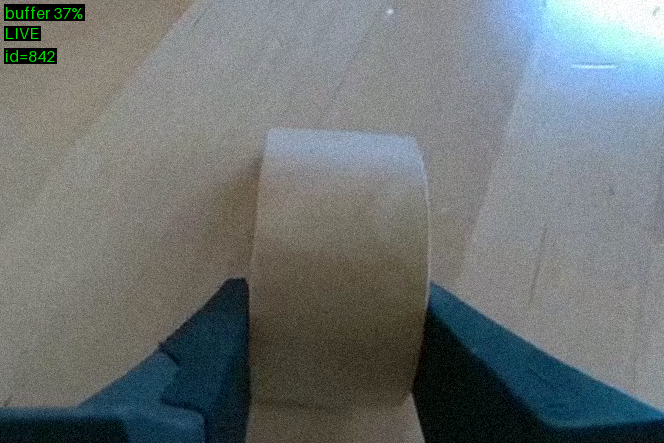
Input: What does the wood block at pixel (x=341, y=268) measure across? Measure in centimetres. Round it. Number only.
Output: 3
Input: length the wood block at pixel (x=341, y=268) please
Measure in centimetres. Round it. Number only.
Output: 5
